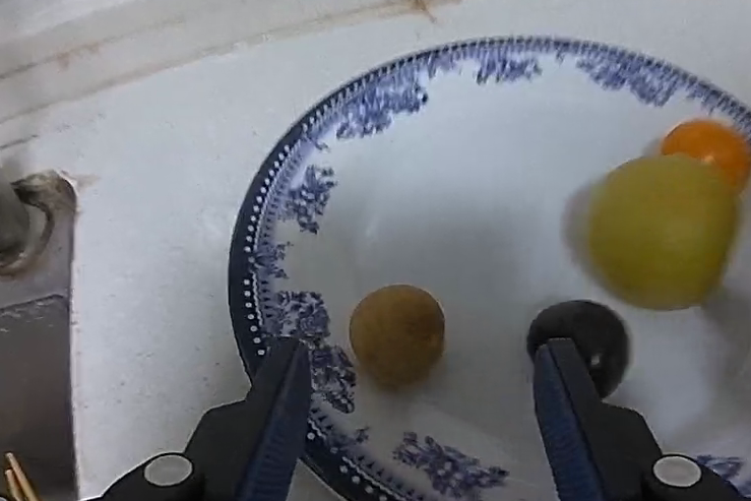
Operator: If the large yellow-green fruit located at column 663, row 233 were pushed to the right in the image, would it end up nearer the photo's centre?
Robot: no
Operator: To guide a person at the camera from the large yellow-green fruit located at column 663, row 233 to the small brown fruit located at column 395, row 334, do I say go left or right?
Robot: left
